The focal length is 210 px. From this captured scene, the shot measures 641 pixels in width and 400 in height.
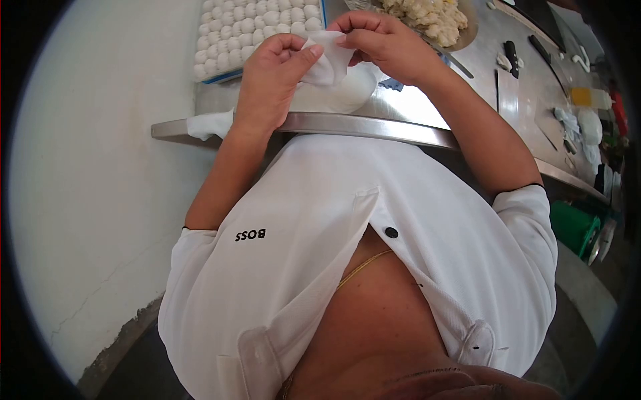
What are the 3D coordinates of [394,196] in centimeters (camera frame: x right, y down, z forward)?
(6.3, 0.3, 17.8)

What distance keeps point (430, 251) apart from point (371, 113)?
33.9 centimetres

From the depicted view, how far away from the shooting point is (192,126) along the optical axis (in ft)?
0.939

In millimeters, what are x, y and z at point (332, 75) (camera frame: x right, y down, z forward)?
(12, -153, 236)

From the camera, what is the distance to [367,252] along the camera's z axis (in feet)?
0.517

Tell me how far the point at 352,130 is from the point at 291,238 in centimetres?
19.2

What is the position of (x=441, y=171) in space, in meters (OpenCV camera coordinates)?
(0.144, -0.027, 0.220)

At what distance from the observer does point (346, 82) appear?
15.20 inches

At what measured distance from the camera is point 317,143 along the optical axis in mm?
269

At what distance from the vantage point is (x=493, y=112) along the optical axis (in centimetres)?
17.3

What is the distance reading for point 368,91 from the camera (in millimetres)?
387

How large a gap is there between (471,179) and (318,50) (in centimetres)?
28.3

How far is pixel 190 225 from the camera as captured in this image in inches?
10.46

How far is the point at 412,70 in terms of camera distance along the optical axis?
166mm

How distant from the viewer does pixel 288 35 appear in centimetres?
18.5

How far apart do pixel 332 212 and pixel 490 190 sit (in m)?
0.230
